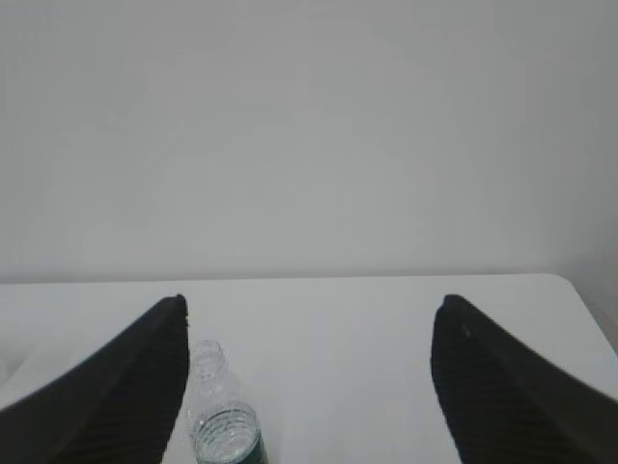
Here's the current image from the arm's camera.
Input: What's farther from the viewpoint: pixel (582,51) or the bottle @ (223,420)?
Output: Pixel (582,51).
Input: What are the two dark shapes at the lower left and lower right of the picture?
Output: They are the fingers of the gripper.
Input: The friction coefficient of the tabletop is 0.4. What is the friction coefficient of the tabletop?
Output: The tabletop's friction coefficient is 0.4.
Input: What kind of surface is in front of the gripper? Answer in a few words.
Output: A plain white tabletop
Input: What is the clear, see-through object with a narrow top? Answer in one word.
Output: Bottle
